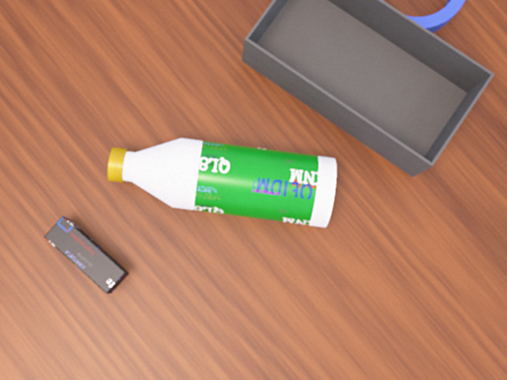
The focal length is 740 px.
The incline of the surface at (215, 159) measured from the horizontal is 22°.
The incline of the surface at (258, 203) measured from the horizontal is 43°.
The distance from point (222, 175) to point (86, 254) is 13.7 centimetres.
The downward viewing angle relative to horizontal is 82°.
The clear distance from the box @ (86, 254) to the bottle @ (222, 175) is 4.9 centimetres.
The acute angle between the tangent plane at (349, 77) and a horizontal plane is 0°.
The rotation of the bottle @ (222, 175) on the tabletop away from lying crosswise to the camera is 7°.
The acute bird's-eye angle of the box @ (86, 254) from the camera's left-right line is 41°.
